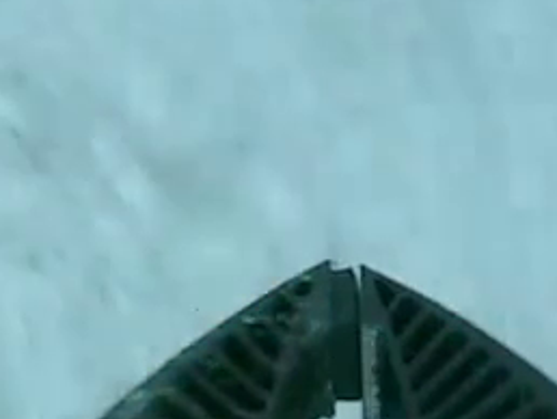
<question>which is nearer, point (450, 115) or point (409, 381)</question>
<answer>point (409, 381)</answer>
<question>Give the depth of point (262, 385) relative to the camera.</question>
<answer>11.3 cm</answer>
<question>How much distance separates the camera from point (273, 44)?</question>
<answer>23.6 cm</answer>
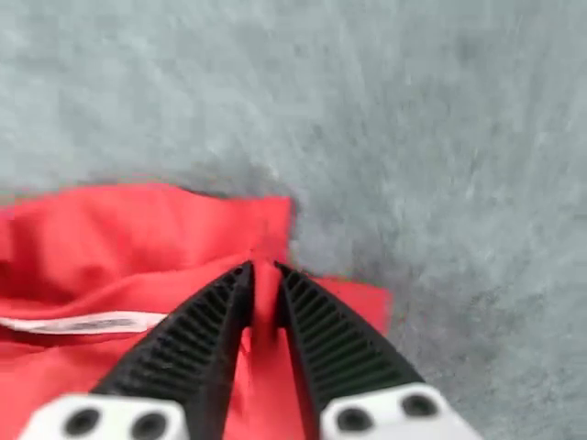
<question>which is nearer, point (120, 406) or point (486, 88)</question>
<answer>point (120, 406)</answer>
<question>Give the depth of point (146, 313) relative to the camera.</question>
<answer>16.7 cm</answer>
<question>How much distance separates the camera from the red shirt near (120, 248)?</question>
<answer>16.4 cm</answer>
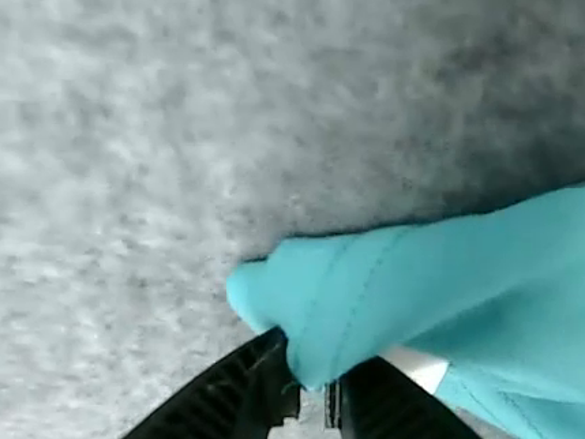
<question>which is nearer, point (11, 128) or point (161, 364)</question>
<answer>point (11, 128)</answer>
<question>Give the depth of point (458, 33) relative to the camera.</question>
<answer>8.8 cm</answer>
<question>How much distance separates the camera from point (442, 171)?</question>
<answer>10.4 cm</answer>
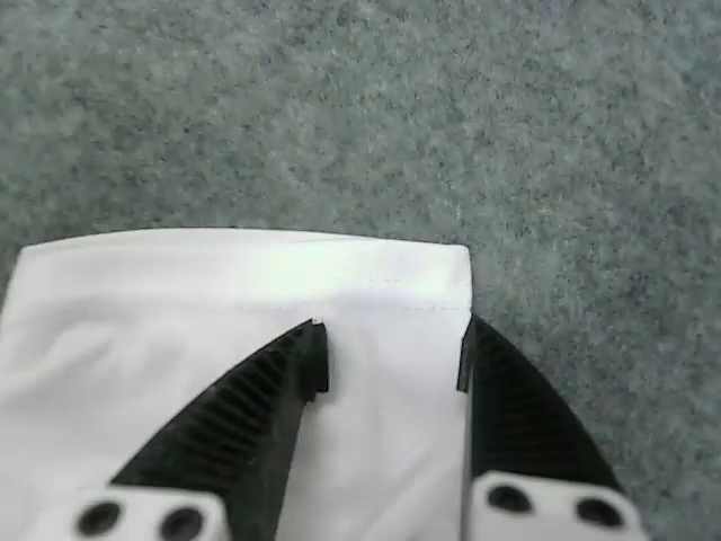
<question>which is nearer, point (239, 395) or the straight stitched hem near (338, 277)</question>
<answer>point (239, 395)</answer>
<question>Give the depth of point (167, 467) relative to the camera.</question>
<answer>8.4 cm</answer>
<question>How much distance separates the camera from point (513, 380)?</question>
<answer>10.5 cm</answer>
